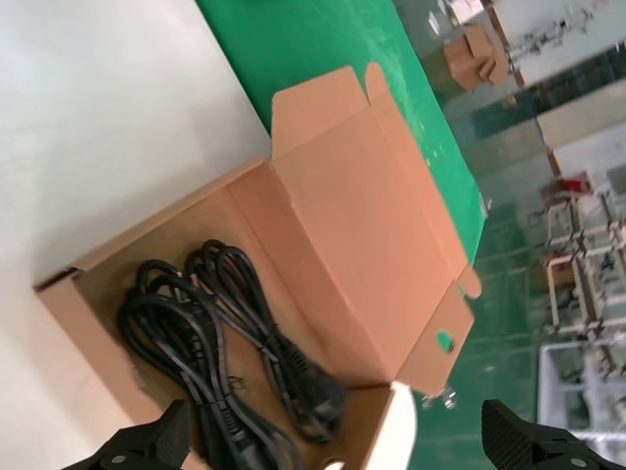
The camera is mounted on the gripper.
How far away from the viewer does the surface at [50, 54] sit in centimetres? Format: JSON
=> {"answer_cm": 28.0}
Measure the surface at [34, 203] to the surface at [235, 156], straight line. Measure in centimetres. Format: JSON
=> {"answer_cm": 18.8}
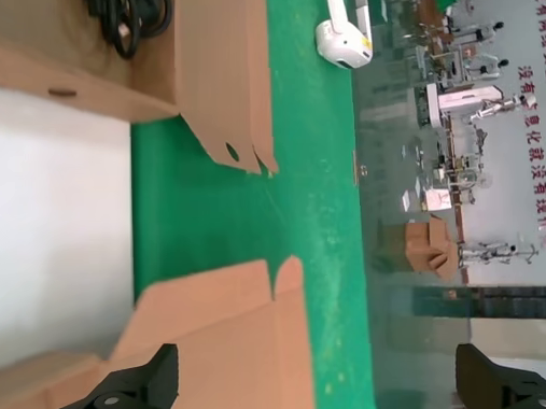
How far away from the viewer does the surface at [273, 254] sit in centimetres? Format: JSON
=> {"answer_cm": 56.8}
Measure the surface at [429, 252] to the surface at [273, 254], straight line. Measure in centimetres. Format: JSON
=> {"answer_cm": 384.6}
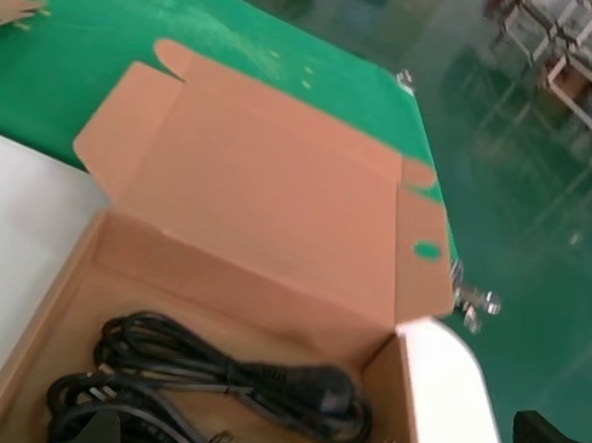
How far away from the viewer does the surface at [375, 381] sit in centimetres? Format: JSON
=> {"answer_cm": 44.0}
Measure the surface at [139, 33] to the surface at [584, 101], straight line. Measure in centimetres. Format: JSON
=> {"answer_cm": 491.8}
